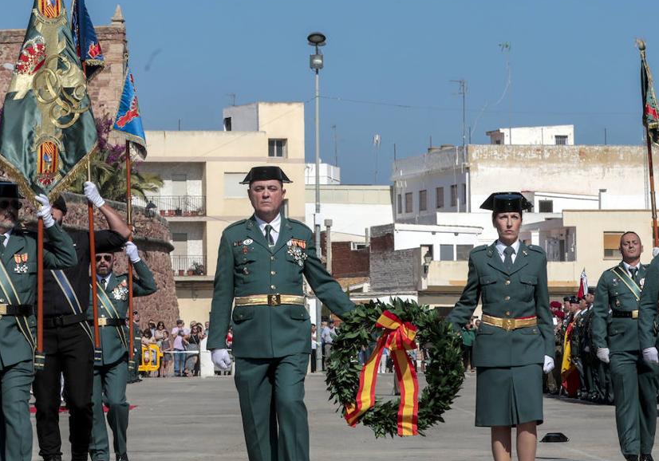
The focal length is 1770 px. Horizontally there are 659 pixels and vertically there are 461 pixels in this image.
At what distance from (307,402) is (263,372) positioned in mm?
17743

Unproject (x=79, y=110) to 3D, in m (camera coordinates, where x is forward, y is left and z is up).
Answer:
(13.46, 1.90, 0.91)

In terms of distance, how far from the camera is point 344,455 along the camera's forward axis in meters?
16.0

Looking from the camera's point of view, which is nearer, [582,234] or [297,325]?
[297,325]

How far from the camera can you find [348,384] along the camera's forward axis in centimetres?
1129

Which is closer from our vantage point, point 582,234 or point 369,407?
point 369,407

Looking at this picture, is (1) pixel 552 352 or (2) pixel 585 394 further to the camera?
(2) pixel 585 394

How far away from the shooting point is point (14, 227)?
11.5 m

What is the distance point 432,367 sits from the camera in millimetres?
11277

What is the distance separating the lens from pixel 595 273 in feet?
253

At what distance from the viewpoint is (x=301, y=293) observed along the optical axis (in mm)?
11053

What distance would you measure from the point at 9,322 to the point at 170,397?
20.5 meters

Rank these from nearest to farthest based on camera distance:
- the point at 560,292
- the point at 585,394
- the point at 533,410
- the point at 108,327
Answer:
1. the point at 533,410
2. the point at 108,327
3. the point at 585,394
4. the point at 560,292

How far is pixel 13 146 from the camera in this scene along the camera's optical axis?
1316cm

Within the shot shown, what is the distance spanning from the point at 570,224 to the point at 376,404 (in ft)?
220

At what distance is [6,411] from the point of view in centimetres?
1101

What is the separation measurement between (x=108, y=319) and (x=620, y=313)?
430 cm

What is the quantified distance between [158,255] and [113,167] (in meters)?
4.12

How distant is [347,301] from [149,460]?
5117 millimetres

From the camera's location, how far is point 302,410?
10.9 metres

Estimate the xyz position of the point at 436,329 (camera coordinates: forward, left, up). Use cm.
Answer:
(1132, -68, -64)

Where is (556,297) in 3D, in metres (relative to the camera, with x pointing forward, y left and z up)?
(75.42, -9.72, -2.89)

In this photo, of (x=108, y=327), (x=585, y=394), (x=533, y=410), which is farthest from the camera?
(x=585, y=394)
